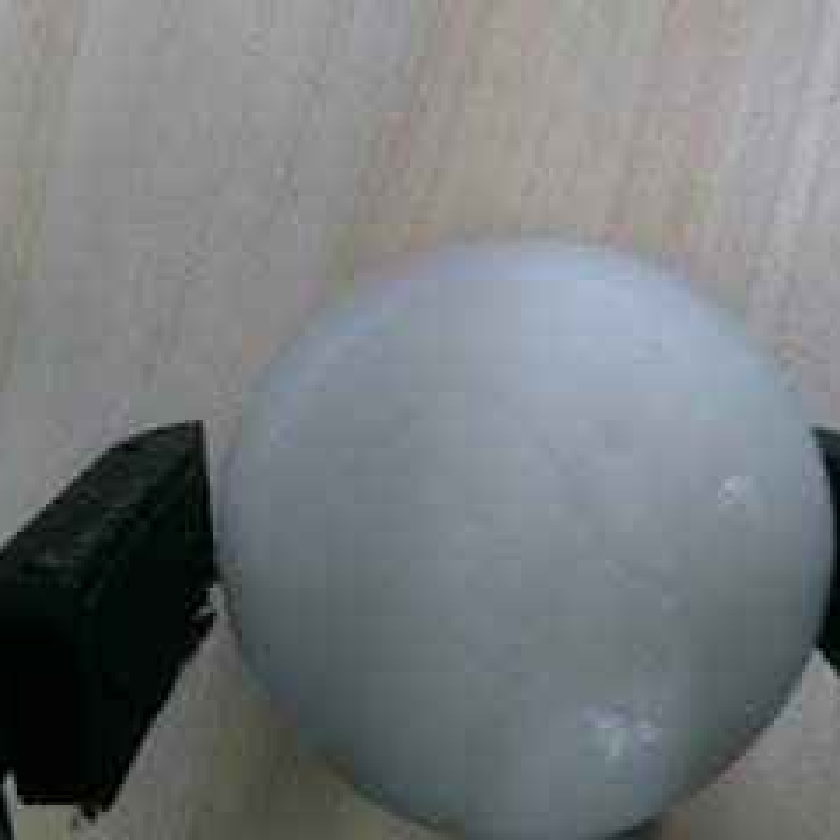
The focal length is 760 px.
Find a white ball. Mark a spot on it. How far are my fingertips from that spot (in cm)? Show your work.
Where the fingertips would meet: at (492, 463), depth ≈ 11.2 cm
White ball: at (523, 512), depth ≈ 6.8 cm
Ahead = object depth - fingertip depth = 6.8 - 11.2 = -4.4 cm
Right of the fingertips ≈ -0.2 cm
Down from the fingertips ≈ 0.2 cm
Total distance = √(ahead² + right² + down²) = √((-4.4)² + (-0.2)² + 0.2²) = 4.4 cm
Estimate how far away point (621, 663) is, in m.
0.068
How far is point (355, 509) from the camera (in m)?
0.069
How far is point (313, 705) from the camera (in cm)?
7.2
